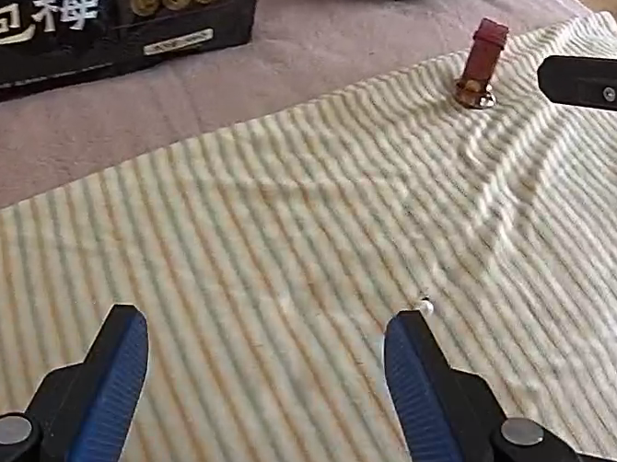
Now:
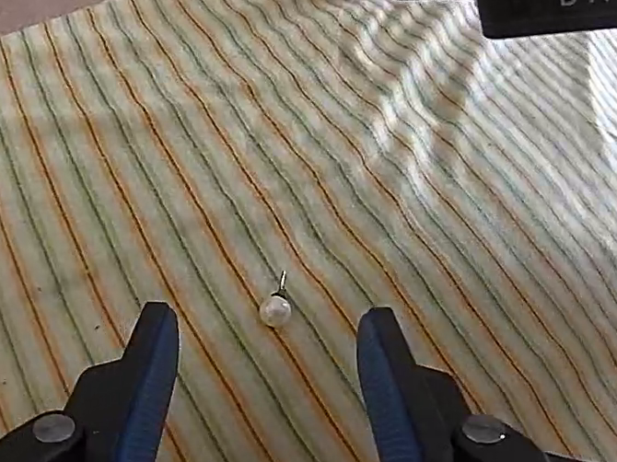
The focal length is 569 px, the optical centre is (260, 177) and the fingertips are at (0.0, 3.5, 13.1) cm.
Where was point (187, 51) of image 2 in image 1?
[360, 146]
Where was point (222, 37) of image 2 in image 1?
[380, 136]
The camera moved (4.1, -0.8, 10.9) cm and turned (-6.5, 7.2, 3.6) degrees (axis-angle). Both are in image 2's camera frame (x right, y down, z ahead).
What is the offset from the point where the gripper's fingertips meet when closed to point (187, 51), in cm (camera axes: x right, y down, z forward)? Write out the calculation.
Match in image 1: (360, 146)
Lens distortion: small
With the camera's turn undone = (360, 146) rotated by (6.5, -7.2, -3.6) degrees = (284, 77)
Shift in x = 284 - 187 = 97 px
Pixels from centre = 284 - 260 = 24 px
Depth = (focal length * move right - pixels from centre * move ahead) / shift = (569 * 4.1 - 24 * 10.9) / 97 = (2332.9 - 261.6) / 97 = 2071.3 / 97 = 21.4 cm
Right of the camera = (x - centre x) * depth / focal length = (187 - 260) * 21.4 / 569 = -2.7 cm
Down from the camera = (y - centre y) * depth / focal length = (51 - 177) * 21.4 / 569 = -4.7 cm
Offset = (right, down, depth) - fingertips = (-2.7, -4.7, 21.4) - (0.0, 3.5, 13.1) = (-2.7, -8.2, 8.3) cm
If I closed now, would that point be between the fingertips? no
